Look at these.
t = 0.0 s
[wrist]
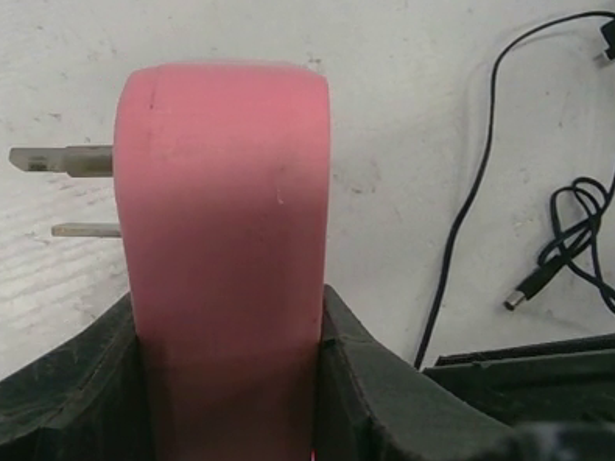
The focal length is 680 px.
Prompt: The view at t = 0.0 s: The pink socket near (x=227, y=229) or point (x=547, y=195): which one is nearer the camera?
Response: The pink socket near (x=227, y=229)

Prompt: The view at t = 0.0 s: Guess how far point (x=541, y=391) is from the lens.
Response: 13.3 centimeters

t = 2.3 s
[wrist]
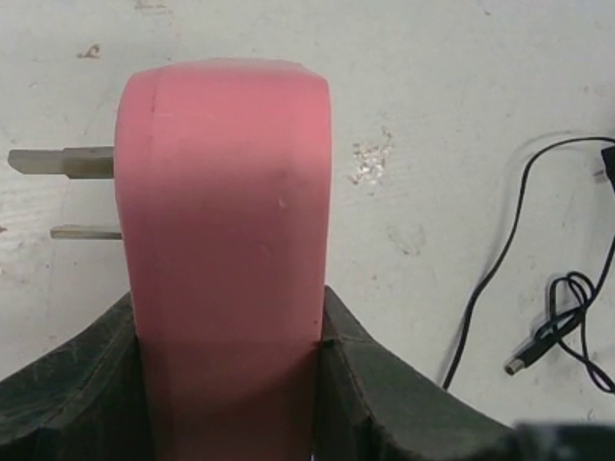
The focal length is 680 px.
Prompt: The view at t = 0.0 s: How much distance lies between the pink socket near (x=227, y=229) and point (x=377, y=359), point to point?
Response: 2.9 centimeters

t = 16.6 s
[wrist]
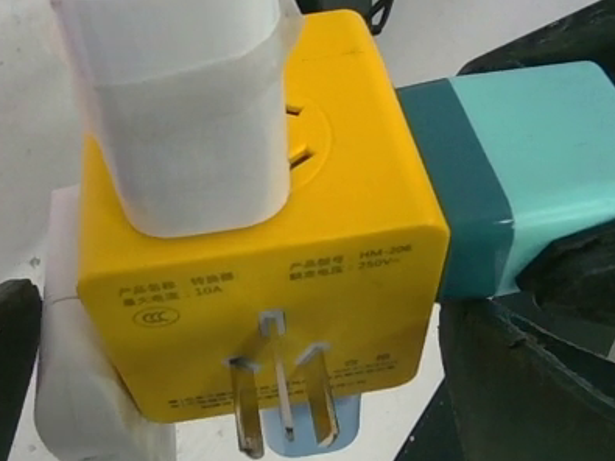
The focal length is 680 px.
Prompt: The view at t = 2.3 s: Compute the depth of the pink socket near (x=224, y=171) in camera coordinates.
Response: 9.0 centimeters

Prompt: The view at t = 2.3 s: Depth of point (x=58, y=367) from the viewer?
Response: 9.3 centimeters

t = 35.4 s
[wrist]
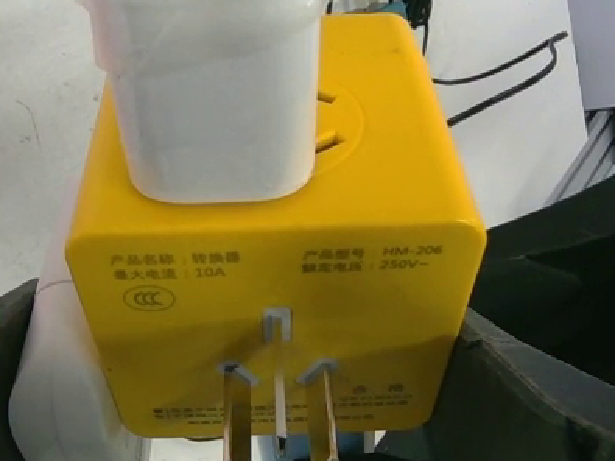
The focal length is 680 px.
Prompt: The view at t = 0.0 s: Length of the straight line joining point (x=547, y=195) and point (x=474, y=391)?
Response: 22.7 centimeters

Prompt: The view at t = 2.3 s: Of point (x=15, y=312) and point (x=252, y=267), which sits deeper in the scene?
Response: Point (x=15, y=312)

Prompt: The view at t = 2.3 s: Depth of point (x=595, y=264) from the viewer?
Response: 42.7 centimeters

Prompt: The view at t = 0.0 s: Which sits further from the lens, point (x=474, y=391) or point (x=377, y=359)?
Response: Point (x=474, y=391)

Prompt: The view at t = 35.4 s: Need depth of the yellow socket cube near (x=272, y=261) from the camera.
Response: 9.5 centimeters

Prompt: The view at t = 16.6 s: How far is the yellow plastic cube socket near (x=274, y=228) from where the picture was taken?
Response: 10.3 centimeters

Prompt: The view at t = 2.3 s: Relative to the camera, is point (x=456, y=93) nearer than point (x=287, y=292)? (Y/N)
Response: N

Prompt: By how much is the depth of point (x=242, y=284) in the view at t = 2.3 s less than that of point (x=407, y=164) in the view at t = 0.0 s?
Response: 22.4 centimeters

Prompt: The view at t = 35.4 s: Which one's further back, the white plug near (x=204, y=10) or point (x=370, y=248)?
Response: Point (x=370, y=248)

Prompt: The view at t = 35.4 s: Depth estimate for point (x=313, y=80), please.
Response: 8.6 centimeters

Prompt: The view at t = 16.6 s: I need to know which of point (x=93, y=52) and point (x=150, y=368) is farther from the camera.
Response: Point (x=150, y=368)

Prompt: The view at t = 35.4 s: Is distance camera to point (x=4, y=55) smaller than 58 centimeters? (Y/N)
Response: Y

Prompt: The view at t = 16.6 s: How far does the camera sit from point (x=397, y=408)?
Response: 37.7 centimeters

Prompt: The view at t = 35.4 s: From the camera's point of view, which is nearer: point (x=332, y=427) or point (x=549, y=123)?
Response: Point (x=332, y=427)

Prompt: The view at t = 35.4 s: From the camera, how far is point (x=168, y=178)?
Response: 8.9 centimeters

